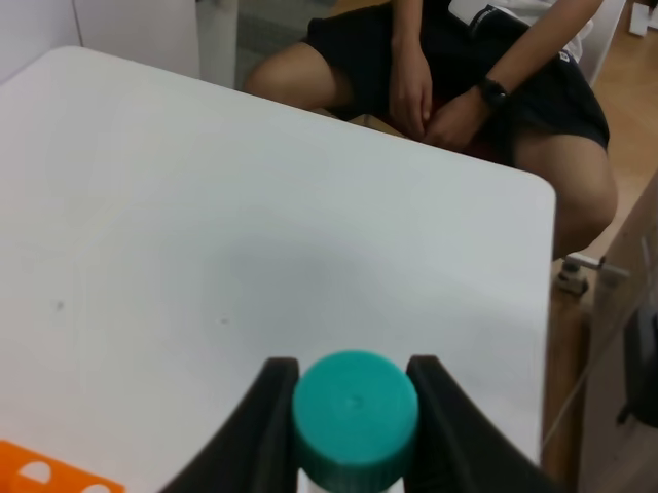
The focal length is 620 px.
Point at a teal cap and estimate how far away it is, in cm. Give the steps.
Position in the image: (355, 401)
Edges: (294, 422), (417, 422)
Size in the image = 417 - 294 = 123 px
Actual size: about 1.9 cm
Distance from the camera = focal length * actual size / size in the image = 620 * 1.9 / 123 = 9.6 cm
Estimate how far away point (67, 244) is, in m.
0.49
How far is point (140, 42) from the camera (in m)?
0.89
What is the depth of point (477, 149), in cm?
116.6
